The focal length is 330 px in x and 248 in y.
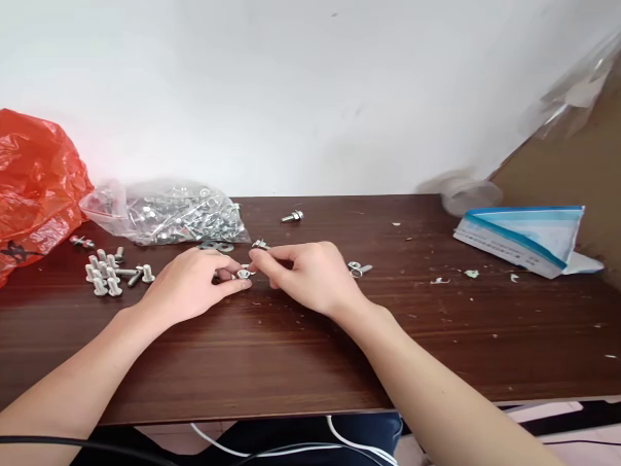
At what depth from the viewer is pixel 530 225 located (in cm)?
48.6

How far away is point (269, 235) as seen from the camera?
0.440 meters

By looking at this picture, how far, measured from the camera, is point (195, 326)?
0.282 meters

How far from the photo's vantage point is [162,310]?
232 mm

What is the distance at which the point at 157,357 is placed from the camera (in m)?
0.241

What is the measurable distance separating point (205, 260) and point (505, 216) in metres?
0.370

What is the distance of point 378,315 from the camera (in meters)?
0.290

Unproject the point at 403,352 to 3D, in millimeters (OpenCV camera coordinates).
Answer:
(67, 118, 269)

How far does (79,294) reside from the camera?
0.920 ft

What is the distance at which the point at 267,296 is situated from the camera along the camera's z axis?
340 millimetres

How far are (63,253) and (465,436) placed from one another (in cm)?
41.1

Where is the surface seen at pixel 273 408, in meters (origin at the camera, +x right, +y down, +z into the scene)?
(-0.023, 0.174, 0.235)

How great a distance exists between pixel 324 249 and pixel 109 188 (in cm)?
24.3

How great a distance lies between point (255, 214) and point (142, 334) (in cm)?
30.5

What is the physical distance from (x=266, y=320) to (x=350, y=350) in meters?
0.079

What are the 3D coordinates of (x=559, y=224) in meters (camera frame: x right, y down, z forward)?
(0.252, -0.006, 0.473)

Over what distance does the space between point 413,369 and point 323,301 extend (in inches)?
3.41

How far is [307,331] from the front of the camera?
311 millimetres
